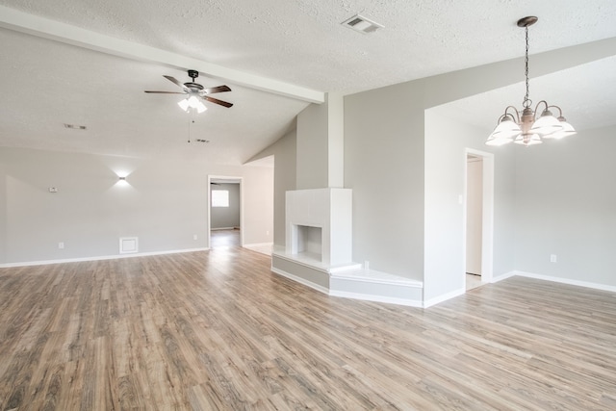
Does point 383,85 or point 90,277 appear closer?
point 383,85

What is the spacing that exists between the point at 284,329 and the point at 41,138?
609 centimetres

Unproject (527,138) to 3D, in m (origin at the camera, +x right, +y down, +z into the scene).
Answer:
(1.81, -0.56, 2.40)

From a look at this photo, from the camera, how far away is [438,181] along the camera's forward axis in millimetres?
3855

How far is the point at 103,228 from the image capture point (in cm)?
680

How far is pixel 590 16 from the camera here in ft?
7.32

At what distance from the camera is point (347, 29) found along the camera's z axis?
2686 mm

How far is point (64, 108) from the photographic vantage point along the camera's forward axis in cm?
455

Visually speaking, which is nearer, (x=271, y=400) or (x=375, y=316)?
(x=271, y=400)

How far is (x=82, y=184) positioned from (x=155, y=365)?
5.95 m

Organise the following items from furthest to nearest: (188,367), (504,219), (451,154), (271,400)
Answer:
(504,219), (451,154), (188,367), (271,400)

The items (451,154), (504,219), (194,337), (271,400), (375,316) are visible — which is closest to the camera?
(271,400)

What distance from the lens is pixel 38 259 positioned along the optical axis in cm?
621

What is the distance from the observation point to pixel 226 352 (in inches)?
102

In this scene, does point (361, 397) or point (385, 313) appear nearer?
point (361, 397)

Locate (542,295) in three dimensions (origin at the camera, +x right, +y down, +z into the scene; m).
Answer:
(3.32, 1.28, 4.12)

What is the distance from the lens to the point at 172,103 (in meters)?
4.69

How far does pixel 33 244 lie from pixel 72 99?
3.82 m

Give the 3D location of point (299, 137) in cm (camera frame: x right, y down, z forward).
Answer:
(-15, -124, 529)

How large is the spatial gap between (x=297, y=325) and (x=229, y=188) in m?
11.7

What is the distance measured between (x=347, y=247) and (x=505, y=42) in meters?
3.09

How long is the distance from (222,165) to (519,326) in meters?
7.42

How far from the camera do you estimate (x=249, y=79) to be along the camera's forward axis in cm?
389
